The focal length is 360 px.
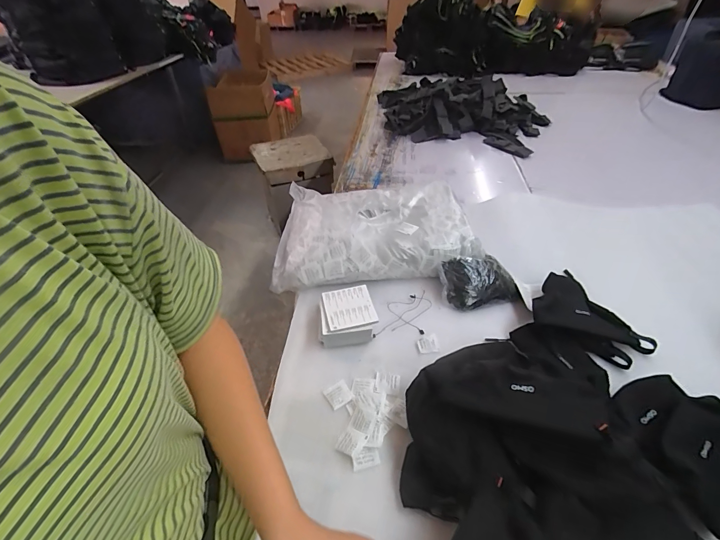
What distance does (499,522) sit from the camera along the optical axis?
0.372 metres

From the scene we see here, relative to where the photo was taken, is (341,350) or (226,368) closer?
(226,368)

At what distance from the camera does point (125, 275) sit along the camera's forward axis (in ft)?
0.782

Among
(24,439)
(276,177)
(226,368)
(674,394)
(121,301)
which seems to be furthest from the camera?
(276,177)

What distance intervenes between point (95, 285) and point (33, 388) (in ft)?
0.192

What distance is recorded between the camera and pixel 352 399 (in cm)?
58.7

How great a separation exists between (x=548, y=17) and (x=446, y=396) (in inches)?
95.67

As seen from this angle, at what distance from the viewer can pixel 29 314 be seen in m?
0.169

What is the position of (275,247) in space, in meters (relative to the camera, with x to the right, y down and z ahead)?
(-0.541, -0.145, 2.295)

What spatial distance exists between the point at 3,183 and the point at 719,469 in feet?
2.519

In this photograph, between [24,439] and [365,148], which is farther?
[365,148]

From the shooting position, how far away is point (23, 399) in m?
0.163

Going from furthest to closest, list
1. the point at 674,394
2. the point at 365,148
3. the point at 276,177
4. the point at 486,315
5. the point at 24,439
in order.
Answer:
the point at 276,177 → the point at 365,148 → the point at 486,315 → the point at 674,394 → the point at 24,439

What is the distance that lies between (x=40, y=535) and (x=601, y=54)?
301.6 centimetres

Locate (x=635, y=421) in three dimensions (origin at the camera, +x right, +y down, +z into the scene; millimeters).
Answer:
(413, 226, 537)

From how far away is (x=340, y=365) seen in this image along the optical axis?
64.4 centimetres

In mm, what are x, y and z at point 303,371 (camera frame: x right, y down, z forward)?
(-99, 179, 631)

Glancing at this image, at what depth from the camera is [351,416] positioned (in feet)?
1.860

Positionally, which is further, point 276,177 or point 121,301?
point 276,177

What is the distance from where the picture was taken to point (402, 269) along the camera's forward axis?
0.768 m

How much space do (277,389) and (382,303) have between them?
269 mm

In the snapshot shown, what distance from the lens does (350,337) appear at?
68.4 cm

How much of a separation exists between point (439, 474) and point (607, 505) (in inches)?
7.24
